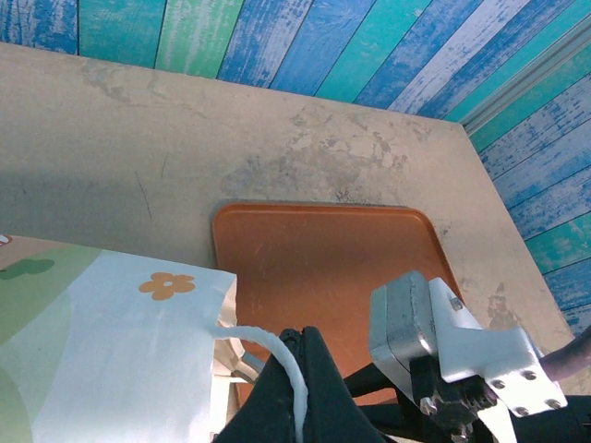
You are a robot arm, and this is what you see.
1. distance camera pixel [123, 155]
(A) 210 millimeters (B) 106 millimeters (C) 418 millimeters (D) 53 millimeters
(C)
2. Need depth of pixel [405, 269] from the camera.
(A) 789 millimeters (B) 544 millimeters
(B)
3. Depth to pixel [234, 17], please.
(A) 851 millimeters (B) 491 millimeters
(B)
